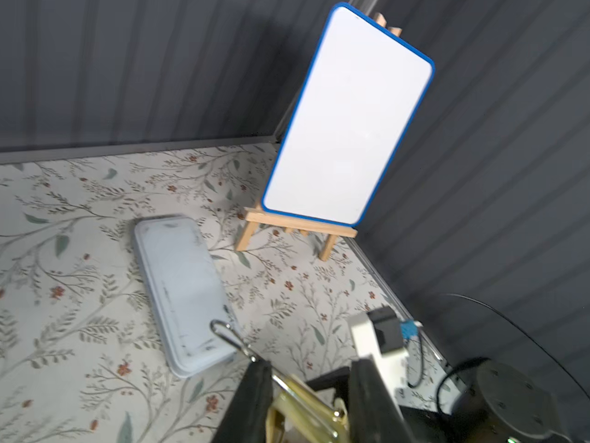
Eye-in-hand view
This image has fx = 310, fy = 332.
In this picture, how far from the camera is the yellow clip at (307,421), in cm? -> 8.3 cm
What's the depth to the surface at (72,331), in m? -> 0.357 m
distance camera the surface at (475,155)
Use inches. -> 22.5 in
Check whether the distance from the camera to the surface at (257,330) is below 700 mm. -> Yes
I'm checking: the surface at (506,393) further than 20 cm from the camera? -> Yes
